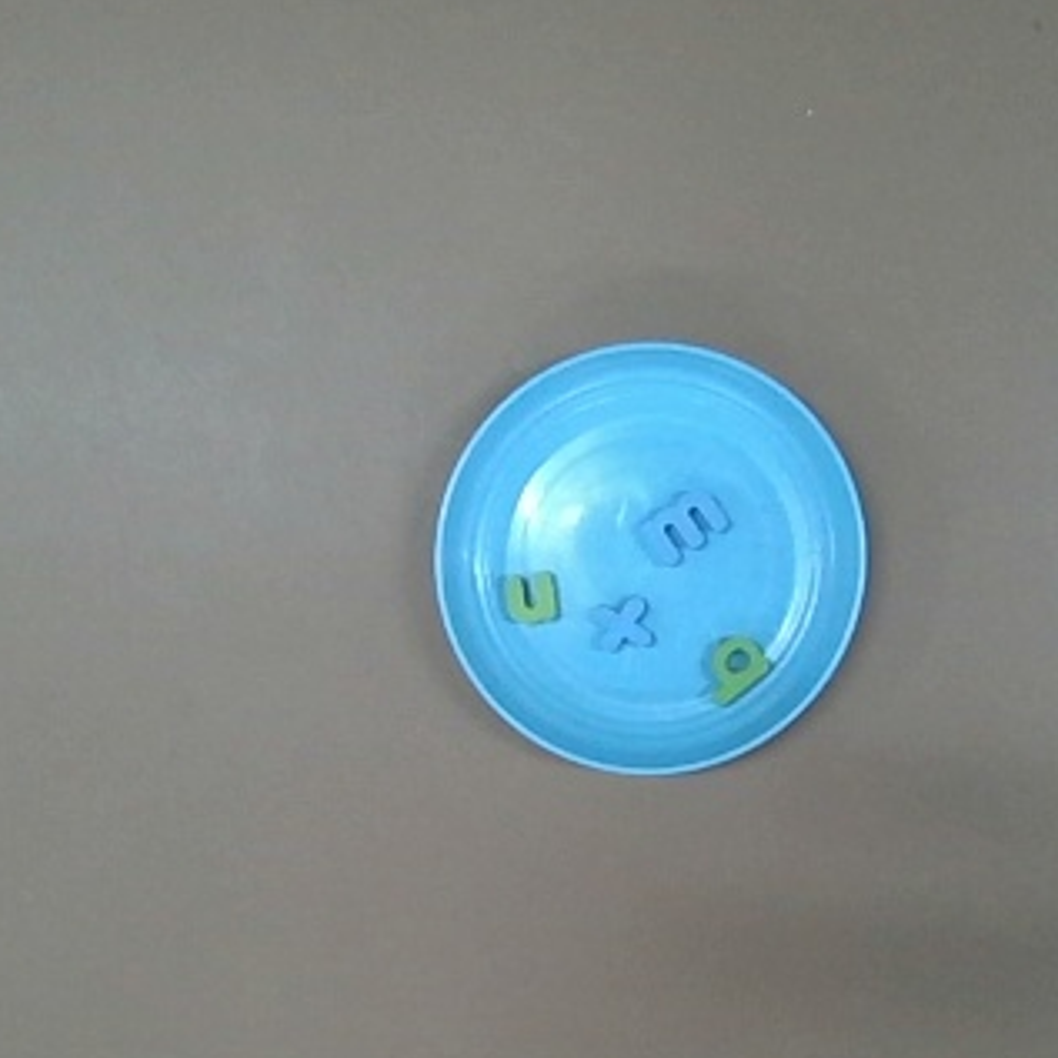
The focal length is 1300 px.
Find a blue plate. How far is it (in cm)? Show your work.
Location: (652, 559)
Edge pixels: (435, 559), (866, 559)
Size in pixels = 866 − 435 = 431 px
True size ≈ 20.1 cm
Distance = focal length × true size ÷ size in pixels = 1300 × 20.1 ÷ 431 = 60.6 cm
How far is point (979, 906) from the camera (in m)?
0.64
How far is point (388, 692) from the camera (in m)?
0.64
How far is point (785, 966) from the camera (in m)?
0.65
